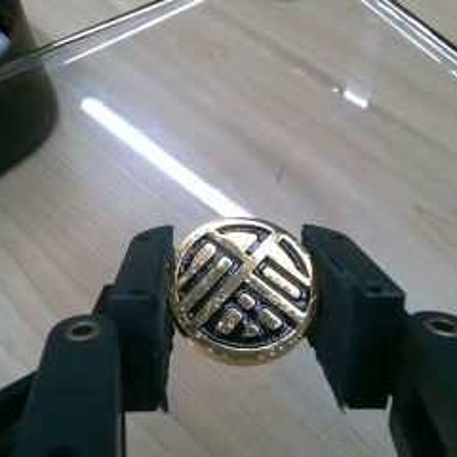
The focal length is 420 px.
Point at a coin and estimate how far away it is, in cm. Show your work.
Location: (242, 294)
Edges: (242, 219), (242, 364)
Span in pixels = 364 − 219 = 145 px
Real span ≈ 3.2 cm
Depth = focal length × real span / span in pixels = 420 × 3.2 / 145 = 9.3 cm
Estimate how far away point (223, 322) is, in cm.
8.6
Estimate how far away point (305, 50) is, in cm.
27.2
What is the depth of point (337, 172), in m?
0.229
